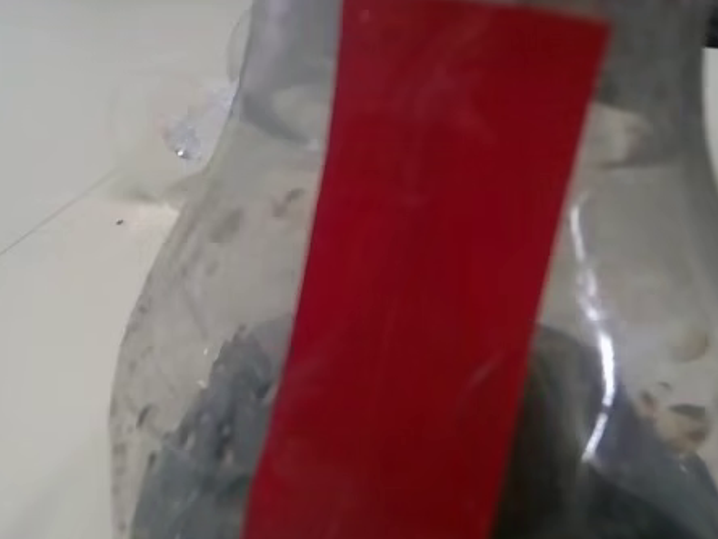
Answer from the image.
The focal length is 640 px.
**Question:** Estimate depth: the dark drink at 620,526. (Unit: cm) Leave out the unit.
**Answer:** 6.7

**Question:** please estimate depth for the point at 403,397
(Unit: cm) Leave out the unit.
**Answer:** 7.9

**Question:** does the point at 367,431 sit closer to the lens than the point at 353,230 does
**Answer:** Yes.

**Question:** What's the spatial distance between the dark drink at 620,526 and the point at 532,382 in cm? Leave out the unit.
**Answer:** 2.2

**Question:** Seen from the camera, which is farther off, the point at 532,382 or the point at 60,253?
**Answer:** point at 60,253

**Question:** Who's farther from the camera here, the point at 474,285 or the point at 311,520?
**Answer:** point at 474,285

